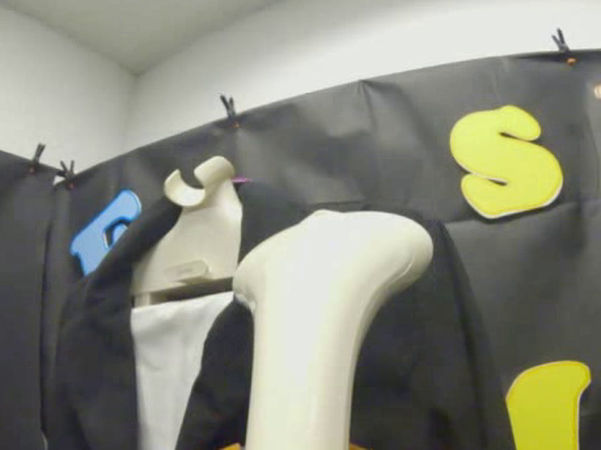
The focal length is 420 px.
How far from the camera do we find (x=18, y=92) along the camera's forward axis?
1460 millimetres

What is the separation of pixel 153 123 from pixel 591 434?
1.966 m

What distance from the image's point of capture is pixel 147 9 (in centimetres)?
170.1

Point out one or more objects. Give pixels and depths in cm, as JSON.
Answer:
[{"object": "white shirt", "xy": [166, 376], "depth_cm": 29.5}, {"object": "cream garment steamer", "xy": [303, 416], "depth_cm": 10.8}, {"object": "dark jacket", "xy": [411, 363], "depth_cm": 23.4}, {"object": "hook", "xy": [197, 226], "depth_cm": 37.1}]

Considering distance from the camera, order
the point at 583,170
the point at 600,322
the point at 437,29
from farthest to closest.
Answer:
the point at 437,29
the point at 583,170
the point at 600,322

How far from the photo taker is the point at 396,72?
910 mm

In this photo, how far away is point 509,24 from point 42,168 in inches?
56.89

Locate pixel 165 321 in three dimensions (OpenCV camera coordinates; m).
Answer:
(-0.108, 0.086, 0.316)

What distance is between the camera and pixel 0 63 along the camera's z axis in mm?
1375

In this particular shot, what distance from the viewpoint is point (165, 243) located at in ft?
1.240

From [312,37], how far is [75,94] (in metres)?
1.202

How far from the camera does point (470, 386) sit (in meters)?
0.224

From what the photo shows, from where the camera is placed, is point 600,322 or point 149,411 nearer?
point 149,411

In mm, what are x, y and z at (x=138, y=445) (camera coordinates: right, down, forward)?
(-130, 195, 271)

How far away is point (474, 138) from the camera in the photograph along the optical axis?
73.8 centimetres

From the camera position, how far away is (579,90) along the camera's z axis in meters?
0.680

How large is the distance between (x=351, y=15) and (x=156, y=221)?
1.306 meters

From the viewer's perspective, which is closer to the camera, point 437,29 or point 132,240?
point 132,240
